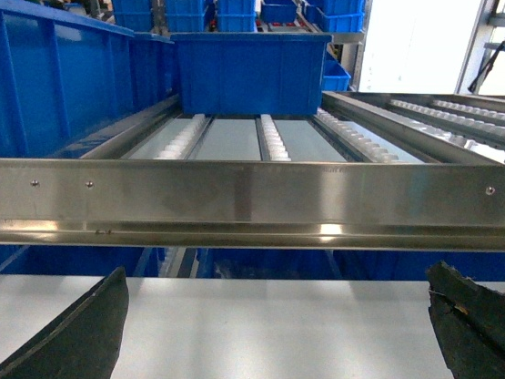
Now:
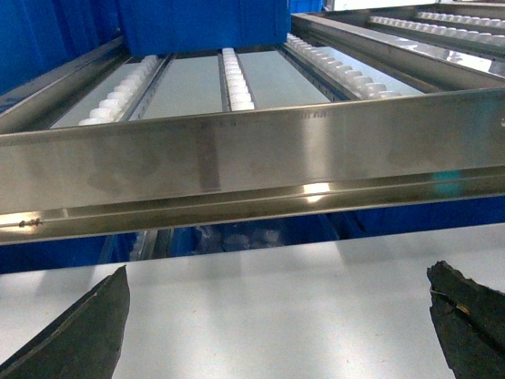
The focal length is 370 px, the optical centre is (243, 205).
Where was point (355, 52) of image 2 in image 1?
[375, 128]
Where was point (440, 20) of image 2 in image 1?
[453, 109]
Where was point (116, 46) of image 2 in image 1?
[172, 103]
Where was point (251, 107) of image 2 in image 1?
[288, 161]
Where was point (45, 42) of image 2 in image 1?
[120, 95]
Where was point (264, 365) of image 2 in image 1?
[282, 370]
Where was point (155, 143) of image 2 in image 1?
[217, 178]
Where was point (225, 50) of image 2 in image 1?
[263, 116]
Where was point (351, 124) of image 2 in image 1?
[368, 180]
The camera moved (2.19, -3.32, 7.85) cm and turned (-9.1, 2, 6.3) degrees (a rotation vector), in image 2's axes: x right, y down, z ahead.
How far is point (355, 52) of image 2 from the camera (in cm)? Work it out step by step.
Match in image 1: (375, 128)
Lens distortion: small
With the camera's turn undone = (375, 128) rotated by (9.1, -2, -6.3) degrees = (354, 51)
Parallax in x = 354 - 355 = -1 px, too small to triangulate
Depth by eye ≈ 64.9 cm
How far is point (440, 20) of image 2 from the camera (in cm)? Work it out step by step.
Match in image 1: (453, 109)
Lens distortion: small
With the camera's turn undone = (453, 109) rotated by (9.1, -2, -6.3) degrees = (433, 22)
Parallax in x = 433 - 440 = -7 px, too small to triangulate
Depth by eye ≈ 97.7 cm
